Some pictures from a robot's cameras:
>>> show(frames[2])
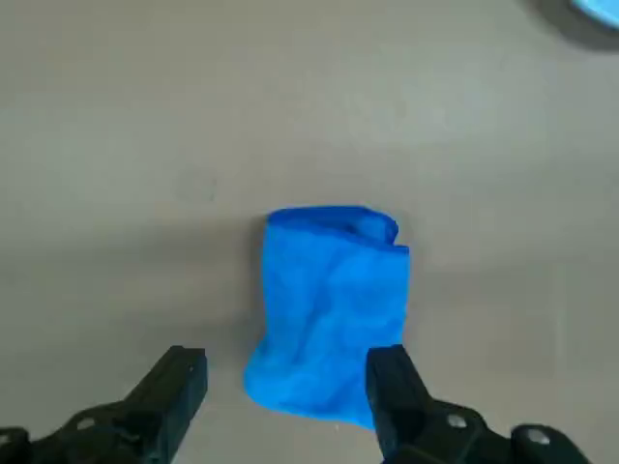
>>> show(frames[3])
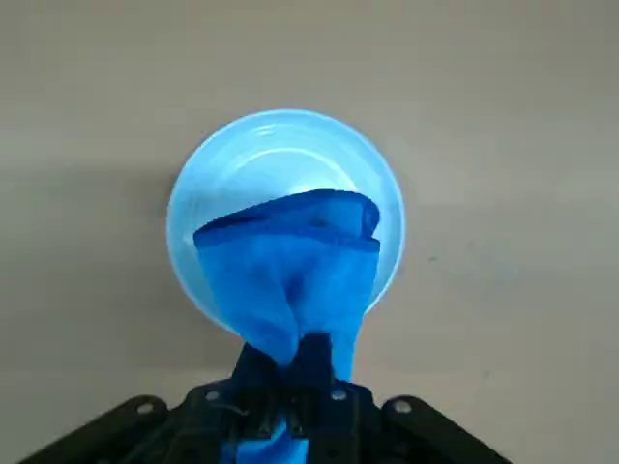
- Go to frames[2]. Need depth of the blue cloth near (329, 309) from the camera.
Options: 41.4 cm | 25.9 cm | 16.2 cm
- 25.9 cm
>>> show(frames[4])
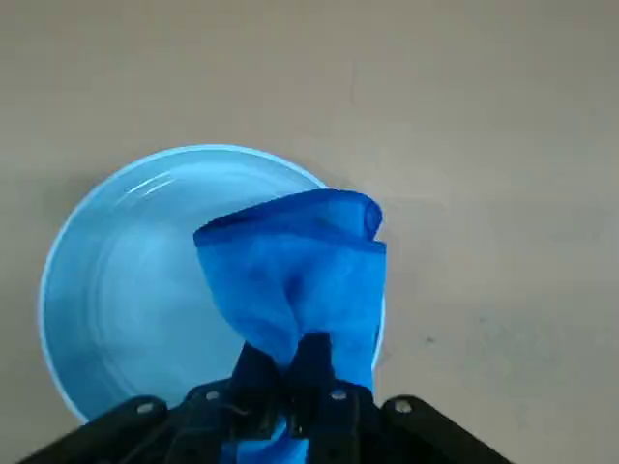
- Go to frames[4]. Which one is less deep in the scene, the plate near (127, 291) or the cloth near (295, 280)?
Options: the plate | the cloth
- the cloth
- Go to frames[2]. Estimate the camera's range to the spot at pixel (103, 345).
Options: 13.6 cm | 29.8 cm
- 29.8 cm
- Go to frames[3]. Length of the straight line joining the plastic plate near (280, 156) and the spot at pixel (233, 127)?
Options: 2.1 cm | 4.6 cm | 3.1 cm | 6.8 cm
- 4.6 cm
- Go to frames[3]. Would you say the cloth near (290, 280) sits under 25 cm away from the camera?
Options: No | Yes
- Yes
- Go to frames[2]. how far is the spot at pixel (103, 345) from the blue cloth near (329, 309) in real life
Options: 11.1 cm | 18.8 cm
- 18.8 cm
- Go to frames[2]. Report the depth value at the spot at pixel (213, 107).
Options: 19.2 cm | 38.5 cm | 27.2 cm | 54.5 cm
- 27.2 cm
